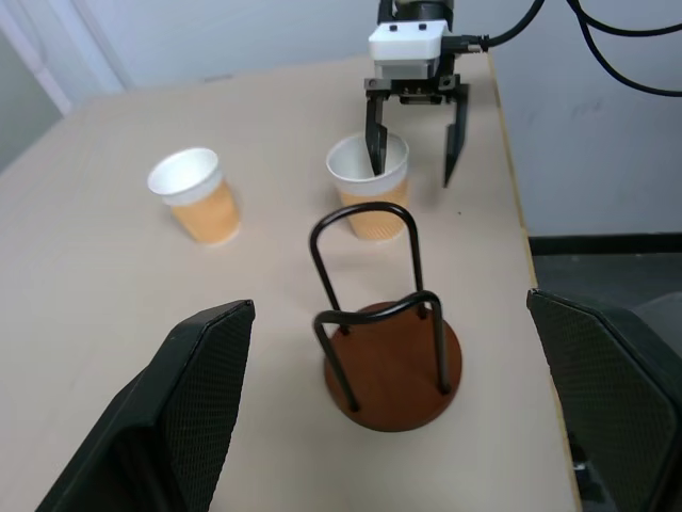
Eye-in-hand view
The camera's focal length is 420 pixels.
Query: Find the distance between pixel (119, 410) and the camera. Report lengths in centimeters. Roughly is fine.
Result: 6 cm from the camera.
Query: Is the gap between the camera and pixel (407, 57) smaller than 14 cm? True or false?
Result: false
Query: Estimate the distance from the camera to pixel (19, 62). Report lengths in centimeters. Roughly is fine.
Result: 88 cm, roughly.
Query: Looking at this photo, what's the depth of pixel (644, 381) in centimeters? Roughly is fine.
Result: I'd say 6 cm.
